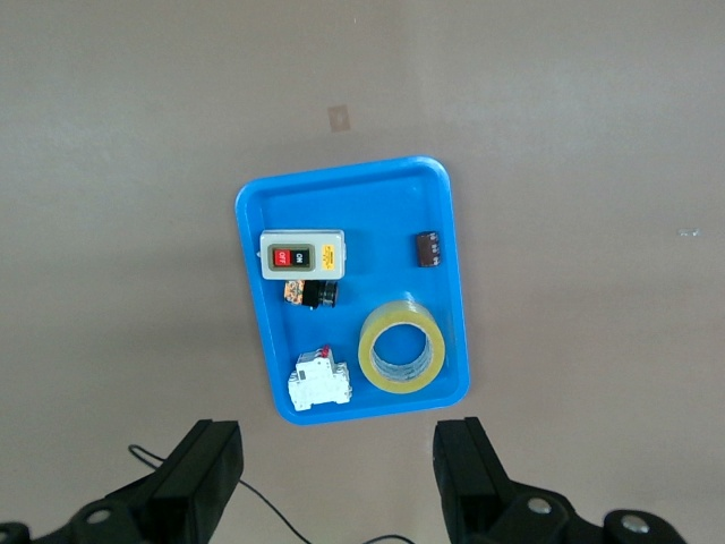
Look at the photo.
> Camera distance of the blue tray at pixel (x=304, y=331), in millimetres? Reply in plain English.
From the lens, the blue tray at pixel (x=304, y=331) is about 601mm away.
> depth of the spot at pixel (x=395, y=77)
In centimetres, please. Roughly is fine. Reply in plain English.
The z-distance from the camera to the spot at pixel (x=395, y=77) is 53cm.
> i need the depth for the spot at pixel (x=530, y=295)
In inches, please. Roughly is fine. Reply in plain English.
Looking through the camera, the spot at pixel (x=530, y=295) is about 23in away.
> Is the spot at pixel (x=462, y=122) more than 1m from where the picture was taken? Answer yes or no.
no
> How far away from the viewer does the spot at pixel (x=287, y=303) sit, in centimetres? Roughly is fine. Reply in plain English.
From where the picture was taken, the spot at pixel (x=287, y=303) is about 59cm away.
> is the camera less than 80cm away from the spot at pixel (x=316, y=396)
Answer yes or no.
yes
